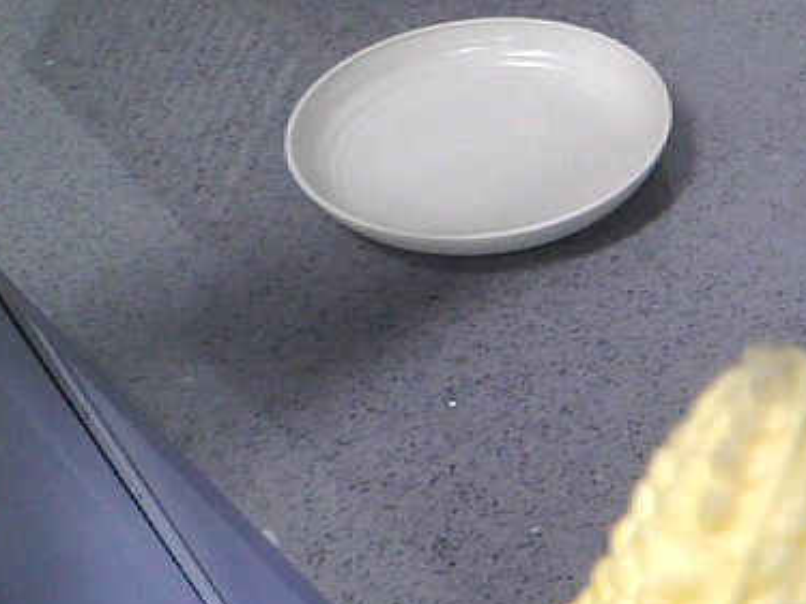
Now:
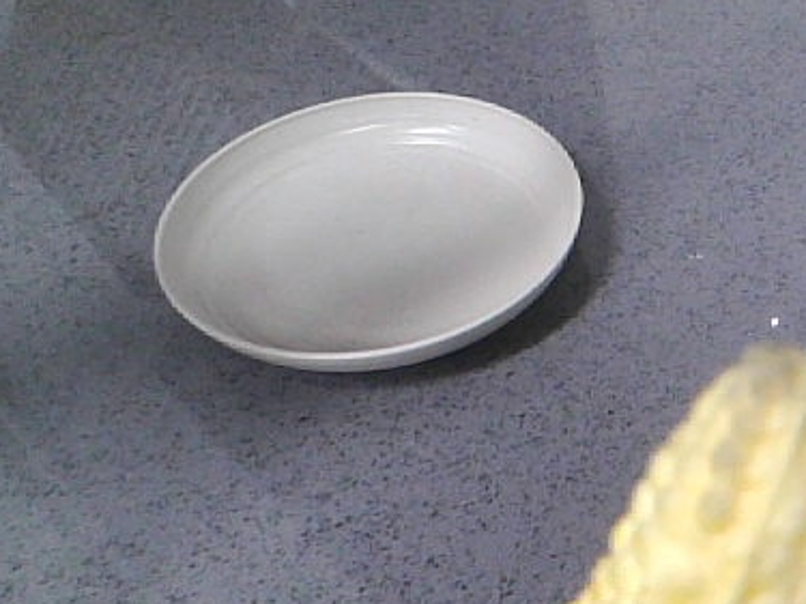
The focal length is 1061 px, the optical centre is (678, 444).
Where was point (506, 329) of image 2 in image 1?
[607, 221]
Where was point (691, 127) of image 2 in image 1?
[755, 50]
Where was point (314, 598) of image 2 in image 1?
[466, 438]
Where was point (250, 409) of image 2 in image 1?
[384, 290]
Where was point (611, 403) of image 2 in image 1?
[710, 279]
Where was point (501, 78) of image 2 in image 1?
[574, 11]
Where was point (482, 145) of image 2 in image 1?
[569, 64]
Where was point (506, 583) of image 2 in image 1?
[634, 423]
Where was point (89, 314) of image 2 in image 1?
[224, 216]
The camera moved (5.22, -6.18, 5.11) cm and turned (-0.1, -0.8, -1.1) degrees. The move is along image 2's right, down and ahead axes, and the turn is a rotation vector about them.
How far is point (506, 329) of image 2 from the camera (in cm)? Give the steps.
Same point in image 1: (607, 221)
Lens distortion: small
Without the rotation = (607, 221) rotated by (0.1, 0.8, 1.1) degrees = (626, 218)
Shift in x = 626 - 506 = 120 px
Pixels from centre = 626 - 678 = -52 px
Depth = (focal length × move right - pixels from centre × move ahead) / shift = (1061 × 5.22 - (-52) × 5.11) / 120 = (5538.42 - (-265.72)) / 120 = 5804.14 / 120 = 48.4 cm
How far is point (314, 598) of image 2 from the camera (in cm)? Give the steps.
Same point in image 1: (466, 438)
Lens distortion: small
Without the rotation = (466, 438) rotated by (0.1, 0.8, 1.1) degrees = (482, 432)
Shift in x = 482 - 314 = 168 px
Pixels from centre = 482 - 678 = -196 px
Depth = (focal length × move right - pixels from centre × move ahead) / shift = (1061 × 5.22 - (-196) × 5.11) / 168 = (5538.42 - (-1001.56)) / 168 = 6539.98 / 168 = 38.9 cm
